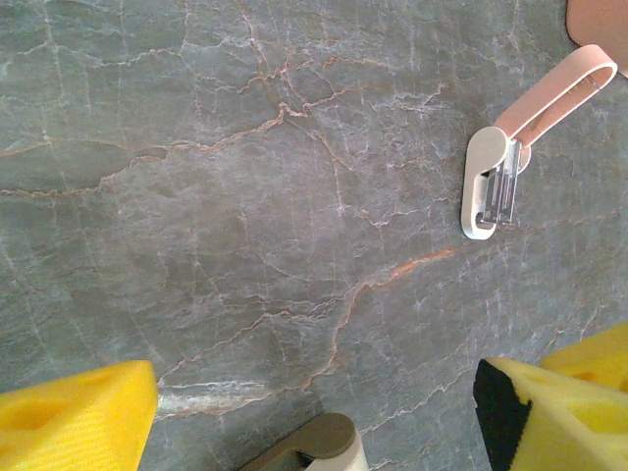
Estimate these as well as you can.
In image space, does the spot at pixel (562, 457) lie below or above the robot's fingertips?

below

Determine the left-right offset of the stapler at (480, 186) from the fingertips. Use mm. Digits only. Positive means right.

99

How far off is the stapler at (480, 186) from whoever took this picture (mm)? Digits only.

231

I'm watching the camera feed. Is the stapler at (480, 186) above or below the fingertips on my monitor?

above

